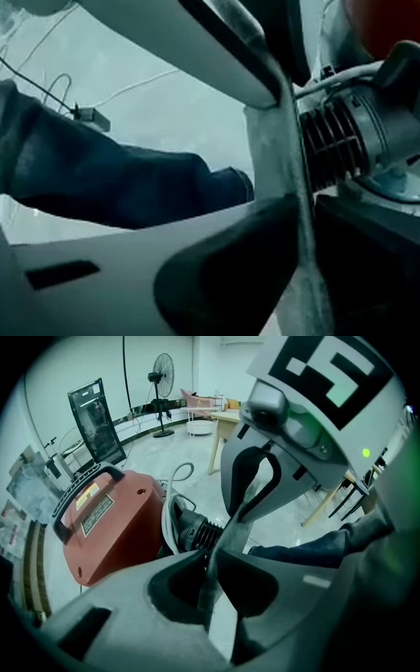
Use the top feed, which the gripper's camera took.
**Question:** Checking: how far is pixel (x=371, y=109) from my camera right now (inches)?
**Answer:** Approx. 3.9 inches.

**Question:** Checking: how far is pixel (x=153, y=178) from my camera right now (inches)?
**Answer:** Approx. 13.6 inches.

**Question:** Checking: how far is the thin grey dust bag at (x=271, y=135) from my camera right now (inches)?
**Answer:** Approx. 4.8 inches.

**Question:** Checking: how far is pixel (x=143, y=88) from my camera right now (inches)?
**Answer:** Approx. 31.9 inches.

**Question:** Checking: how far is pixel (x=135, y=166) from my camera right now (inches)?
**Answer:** Approx. 12.9 inches.

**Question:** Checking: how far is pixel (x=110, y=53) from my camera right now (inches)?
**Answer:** Approx. 38.4 inches.

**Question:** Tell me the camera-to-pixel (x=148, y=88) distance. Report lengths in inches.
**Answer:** Approx. 31.5 inches.

